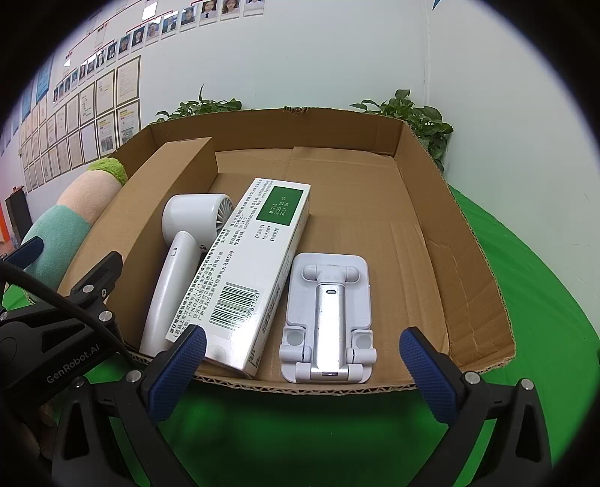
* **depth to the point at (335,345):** 5.6 inches.
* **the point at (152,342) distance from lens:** 5.0 inches.
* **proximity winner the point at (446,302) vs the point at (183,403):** The point at (183,403).
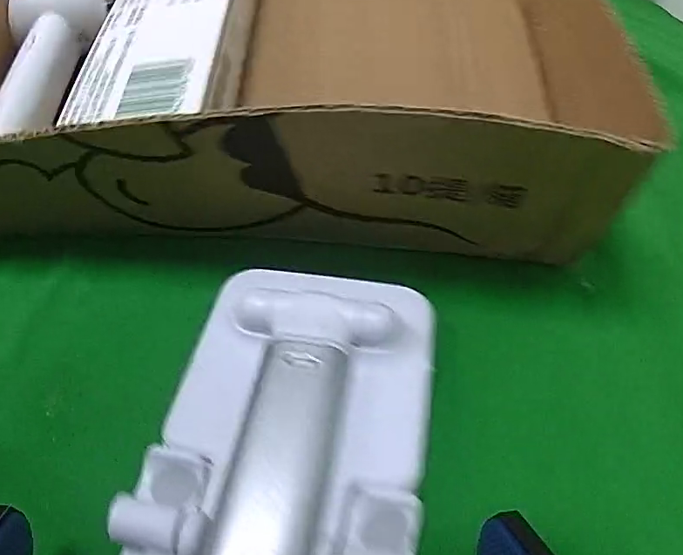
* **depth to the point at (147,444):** 5.3 inches.
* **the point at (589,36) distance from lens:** 6.9 inches.
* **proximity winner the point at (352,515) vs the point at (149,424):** The point at (352,515).
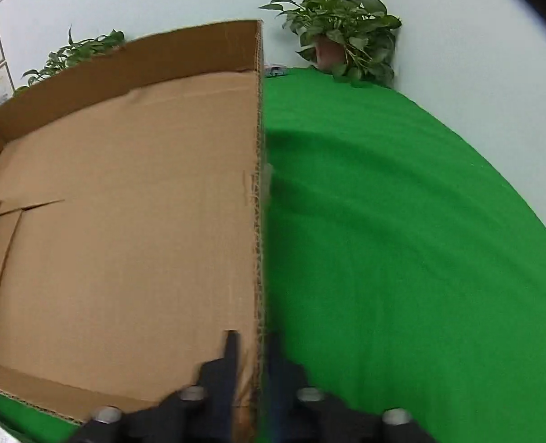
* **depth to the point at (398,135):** 16.2 inches.
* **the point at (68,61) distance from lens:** 27.4 inches.
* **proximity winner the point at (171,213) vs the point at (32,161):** The point at (171,213).
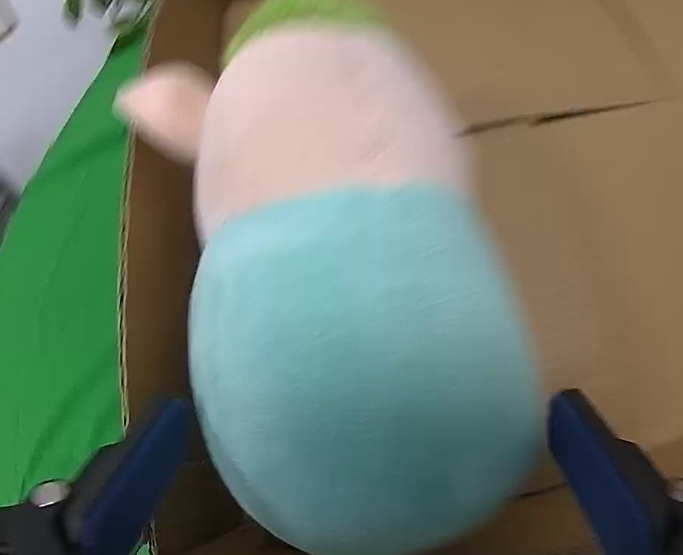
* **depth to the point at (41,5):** 37.5 inches.
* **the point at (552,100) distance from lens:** 8.9 inches.
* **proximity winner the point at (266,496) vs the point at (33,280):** The point at (266,496).
